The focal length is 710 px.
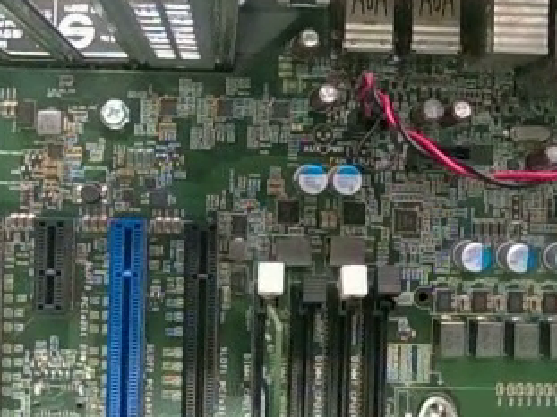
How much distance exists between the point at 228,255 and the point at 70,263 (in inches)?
1.73

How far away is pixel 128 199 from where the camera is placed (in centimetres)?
19.8

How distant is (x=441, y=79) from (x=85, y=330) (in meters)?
0.124

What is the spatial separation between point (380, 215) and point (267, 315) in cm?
4.3

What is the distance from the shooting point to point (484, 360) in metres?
0.206

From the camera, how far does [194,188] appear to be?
199 mm

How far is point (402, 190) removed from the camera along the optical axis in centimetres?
20.4

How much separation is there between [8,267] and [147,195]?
44 millimetres

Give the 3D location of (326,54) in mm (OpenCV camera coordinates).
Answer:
(14, -44, 201)

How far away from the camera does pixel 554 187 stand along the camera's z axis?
207 millimetres

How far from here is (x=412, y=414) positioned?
0.204 metres

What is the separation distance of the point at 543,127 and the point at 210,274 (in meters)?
0.104

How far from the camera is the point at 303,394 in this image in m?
0.201

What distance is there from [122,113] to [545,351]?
13.7cm

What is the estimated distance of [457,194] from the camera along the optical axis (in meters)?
0.205

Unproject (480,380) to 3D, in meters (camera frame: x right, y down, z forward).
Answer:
(0.057, 0.049, 0.206)

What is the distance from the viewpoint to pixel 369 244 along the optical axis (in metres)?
0.203

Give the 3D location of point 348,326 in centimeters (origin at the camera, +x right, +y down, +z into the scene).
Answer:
(1.9, 3.3, 20.0)
